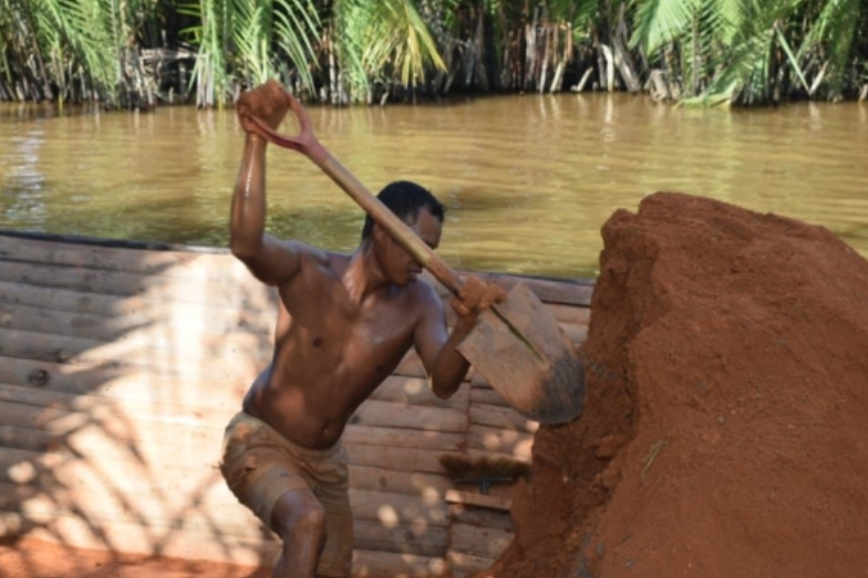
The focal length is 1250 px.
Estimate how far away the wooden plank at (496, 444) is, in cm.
479.3
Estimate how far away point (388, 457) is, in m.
4.895
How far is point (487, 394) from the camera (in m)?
4.879
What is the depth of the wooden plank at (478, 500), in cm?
473.8
